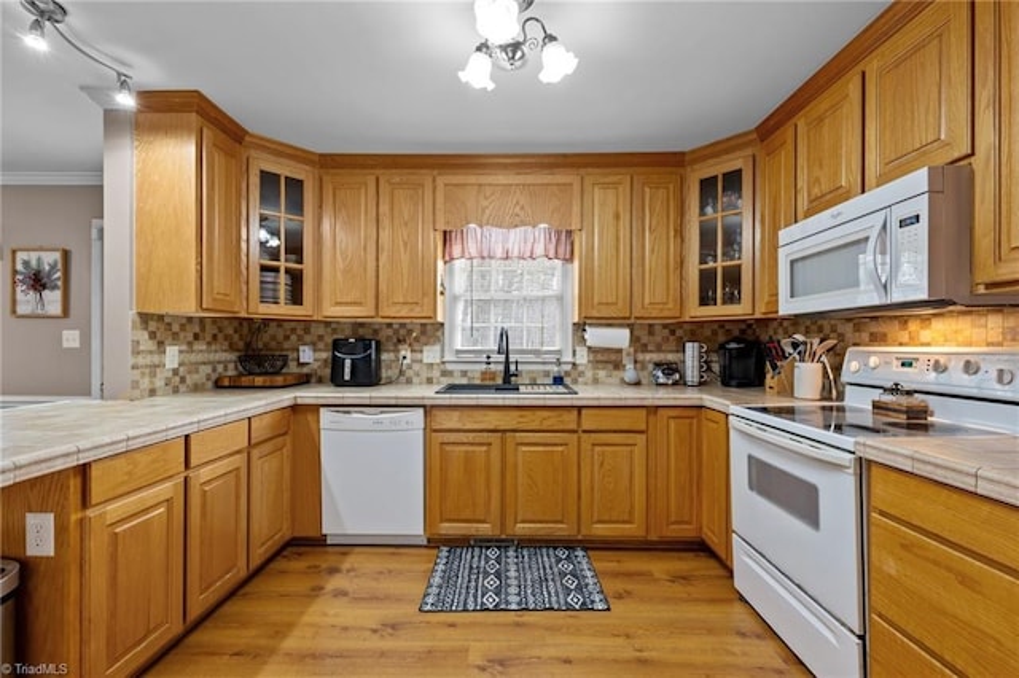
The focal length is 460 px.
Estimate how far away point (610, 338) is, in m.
2.96
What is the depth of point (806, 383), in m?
2.26
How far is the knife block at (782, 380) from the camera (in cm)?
246.9
